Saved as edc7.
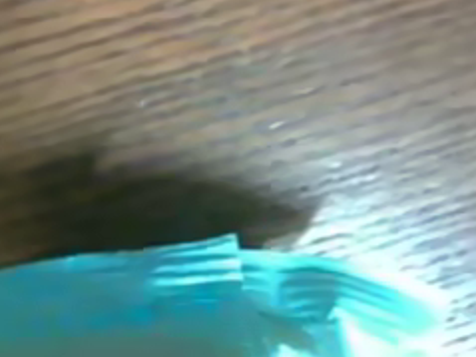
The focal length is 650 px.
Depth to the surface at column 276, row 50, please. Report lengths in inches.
4.1 inches
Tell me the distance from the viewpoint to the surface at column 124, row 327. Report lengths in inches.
3.2 inches
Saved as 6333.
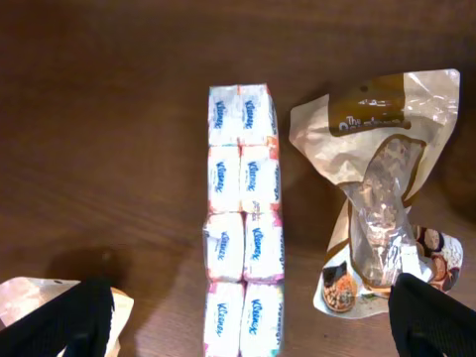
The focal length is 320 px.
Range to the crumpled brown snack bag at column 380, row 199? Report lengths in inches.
9.6 inches
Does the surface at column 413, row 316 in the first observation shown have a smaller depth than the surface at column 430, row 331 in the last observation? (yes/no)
no
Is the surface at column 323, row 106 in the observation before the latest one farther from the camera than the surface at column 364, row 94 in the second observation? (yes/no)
no
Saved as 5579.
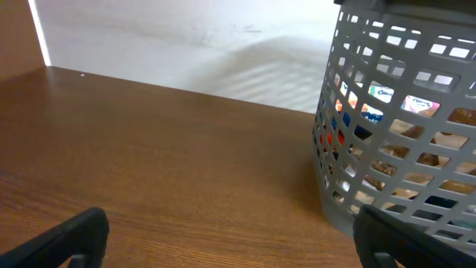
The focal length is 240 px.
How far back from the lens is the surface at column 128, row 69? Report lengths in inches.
24.2 inches
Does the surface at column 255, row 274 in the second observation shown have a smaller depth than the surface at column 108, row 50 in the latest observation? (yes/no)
yes
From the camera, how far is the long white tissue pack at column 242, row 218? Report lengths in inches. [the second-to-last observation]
10.2 inches
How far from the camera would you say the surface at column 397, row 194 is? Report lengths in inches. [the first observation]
4.5 inches
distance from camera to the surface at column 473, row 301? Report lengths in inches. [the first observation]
4.8 inches
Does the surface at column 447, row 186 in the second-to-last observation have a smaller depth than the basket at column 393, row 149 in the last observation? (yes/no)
no
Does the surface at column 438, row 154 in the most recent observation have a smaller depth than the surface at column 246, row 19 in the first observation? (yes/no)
no
